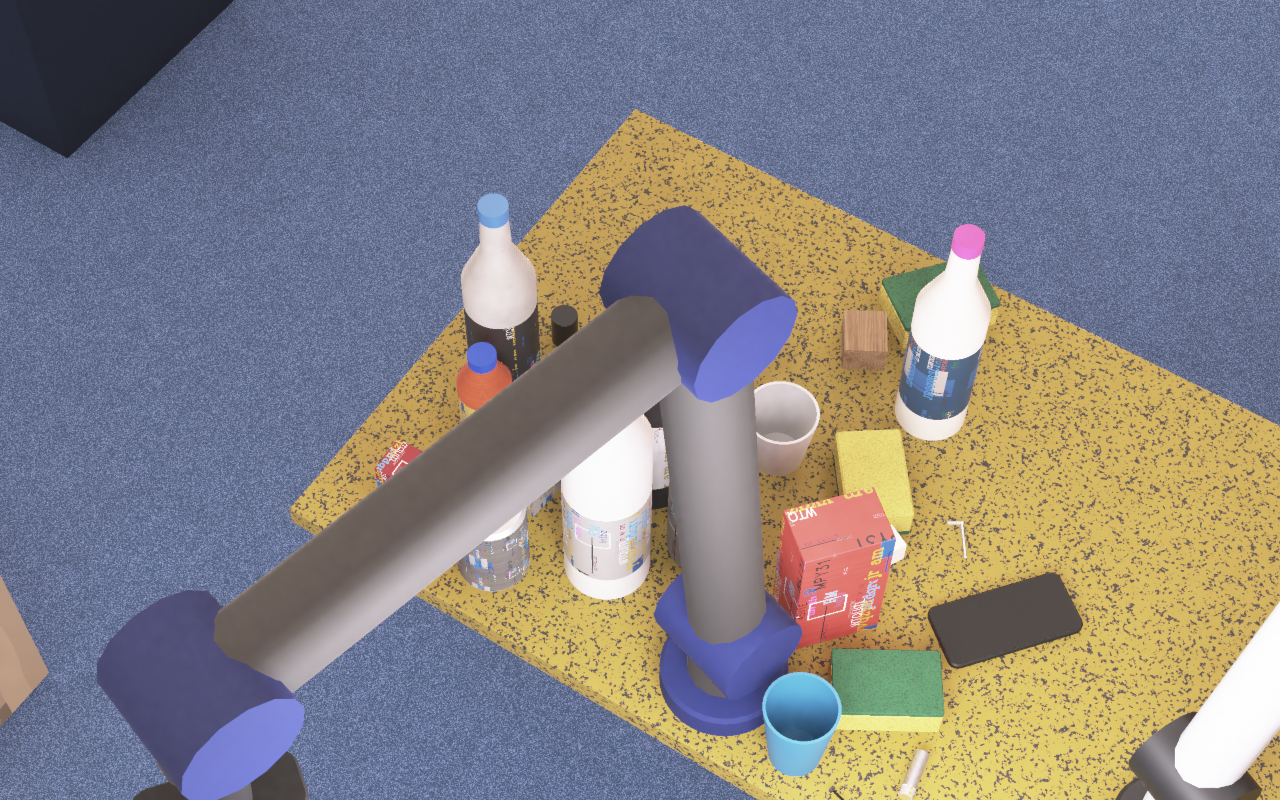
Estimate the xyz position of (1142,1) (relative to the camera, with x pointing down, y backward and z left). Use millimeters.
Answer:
(-686, -3583, -865)

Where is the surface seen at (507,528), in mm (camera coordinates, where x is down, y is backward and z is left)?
(125, -2026, 129)

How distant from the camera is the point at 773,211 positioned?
2.39m

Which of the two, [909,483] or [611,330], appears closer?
[611,330]

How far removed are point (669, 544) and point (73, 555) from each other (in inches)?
46.54

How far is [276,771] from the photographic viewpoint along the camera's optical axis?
1.52 meters

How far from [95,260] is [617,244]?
1210 mm

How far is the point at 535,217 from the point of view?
3304 mm

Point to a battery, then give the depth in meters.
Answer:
(913,774), 1.989 meters

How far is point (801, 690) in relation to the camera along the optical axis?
1.97m

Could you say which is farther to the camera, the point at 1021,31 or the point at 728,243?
the point at 1021,31

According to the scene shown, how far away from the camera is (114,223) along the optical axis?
10.790 feet

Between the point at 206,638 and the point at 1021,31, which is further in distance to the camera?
the point at 1021,31

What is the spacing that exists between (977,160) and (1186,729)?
170.0 cm

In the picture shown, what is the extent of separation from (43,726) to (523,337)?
3.548ft

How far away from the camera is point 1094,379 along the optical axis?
226.5 centimetres

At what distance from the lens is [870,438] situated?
2.17 m

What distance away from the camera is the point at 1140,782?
6.445 ft
